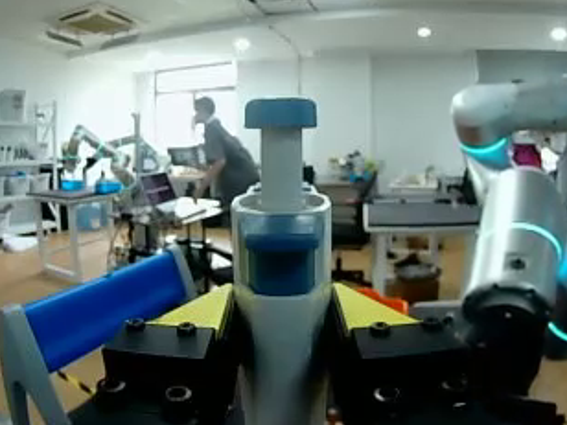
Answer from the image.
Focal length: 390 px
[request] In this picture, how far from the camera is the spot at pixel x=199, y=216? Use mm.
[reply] About 2398 millimetres.
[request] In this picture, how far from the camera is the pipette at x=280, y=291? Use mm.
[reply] About 92 millimetres.
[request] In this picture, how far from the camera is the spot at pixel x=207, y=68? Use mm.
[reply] About 5682 millimetres.
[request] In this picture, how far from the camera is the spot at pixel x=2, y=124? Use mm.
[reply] About 3666 millimetres.
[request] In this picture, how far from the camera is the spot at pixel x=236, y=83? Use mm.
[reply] About 5620 millimetres.
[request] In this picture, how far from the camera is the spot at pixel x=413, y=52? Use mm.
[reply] About 4947 millimetres.
